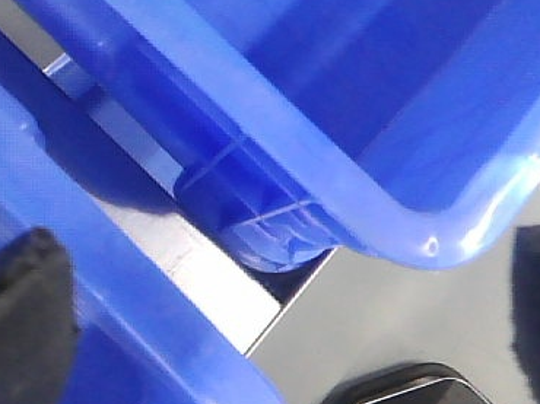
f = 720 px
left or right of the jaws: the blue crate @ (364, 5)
right
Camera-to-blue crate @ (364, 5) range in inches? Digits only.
15.2
